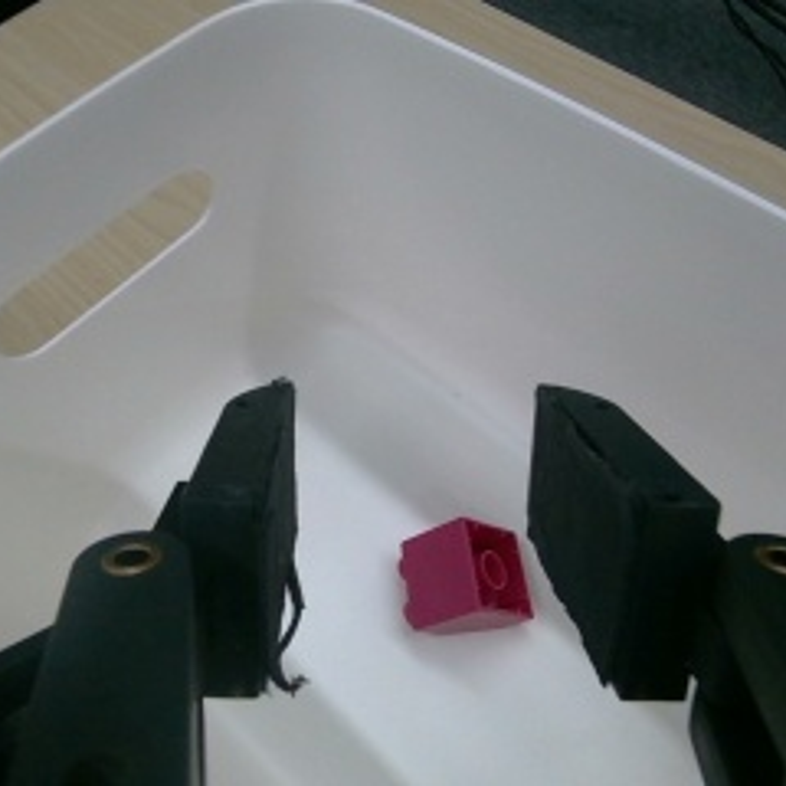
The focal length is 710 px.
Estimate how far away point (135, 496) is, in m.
0.277
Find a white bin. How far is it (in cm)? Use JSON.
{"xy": [709, 280], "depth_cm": 17.6}
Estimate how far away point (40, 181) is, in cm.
18.3
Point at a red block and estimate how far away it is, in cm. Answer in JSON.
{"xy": [463, 578], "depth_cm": 23.1}
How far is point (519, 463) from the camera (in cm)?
27.8
